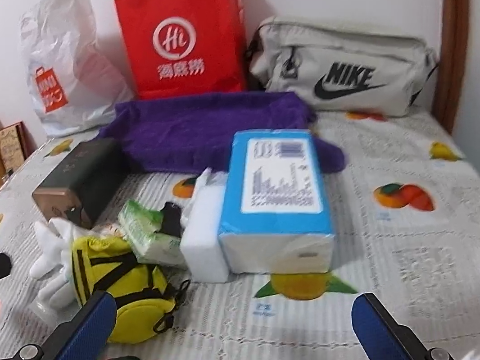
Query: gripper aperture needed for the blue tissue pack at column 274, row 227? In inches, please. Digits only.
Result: 3.4
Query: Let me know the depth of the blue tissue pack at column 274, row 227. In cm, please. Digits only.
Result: 20.6
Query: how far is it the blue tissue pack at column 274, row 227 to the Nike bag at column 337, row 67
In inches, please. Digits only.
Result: 14.8
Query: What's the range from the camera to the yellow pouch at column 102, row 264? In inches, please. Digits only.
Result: 8.7
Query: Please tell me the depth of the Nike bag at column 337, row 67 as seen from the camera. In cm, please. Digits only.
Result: 41.8
